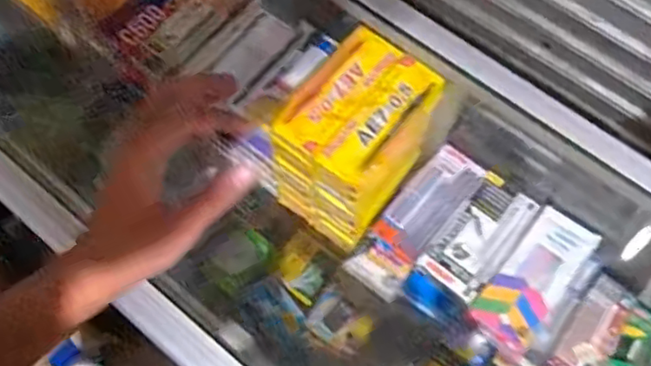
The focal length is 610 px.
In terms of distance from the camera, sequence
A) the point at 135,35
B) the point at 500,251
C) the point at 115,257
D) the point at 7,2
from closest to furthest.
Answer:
the point at 115,257 < the point at 500,251 < the point at 135,35 < the point at 7,2

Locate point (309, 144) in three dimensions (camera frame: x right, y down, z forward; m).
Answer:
(-0.016, -0.038, 0.597)

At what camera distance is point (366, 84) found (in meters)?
0.624

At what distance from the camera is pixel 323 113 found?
0.602m

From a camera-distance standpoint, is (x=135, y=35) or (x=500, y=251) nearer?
(x=500, y=251)

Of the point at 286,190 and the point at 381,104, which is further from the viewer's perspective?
the point at 286,190

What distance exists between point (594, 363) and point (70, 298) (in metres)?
0.531

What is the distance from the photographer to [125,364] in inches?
50.88

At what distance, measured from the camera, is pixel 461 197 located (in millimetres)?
670

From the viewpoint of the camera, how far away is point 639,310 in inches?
26.22

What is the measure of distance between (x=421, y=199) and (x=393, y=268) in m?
0.083

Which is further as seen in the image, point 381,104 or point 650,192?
point 381,104

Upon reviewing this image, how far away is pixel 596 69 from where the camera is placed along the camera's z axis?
962 mm

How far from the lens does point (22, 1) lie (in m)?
0.892

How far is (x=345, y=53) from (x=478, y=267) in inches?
10.43

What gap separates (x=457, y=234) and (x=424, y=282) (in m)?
0.062

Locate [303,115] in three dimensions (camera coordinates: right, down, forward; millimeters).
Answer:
(-22, -66, 599)

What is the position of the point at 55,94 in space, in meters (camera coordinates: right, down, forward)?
(-0.470, -0.154, 1.063)

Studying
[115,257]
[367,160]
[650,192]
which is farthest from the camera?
[367,160]

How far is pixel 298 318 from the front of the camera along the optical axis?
0.853m

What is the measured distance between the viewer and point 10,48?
3.158 feet

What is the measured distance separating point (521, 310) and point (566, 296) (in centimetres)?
6.1

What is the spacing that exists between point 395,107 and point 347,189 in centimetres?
9.5
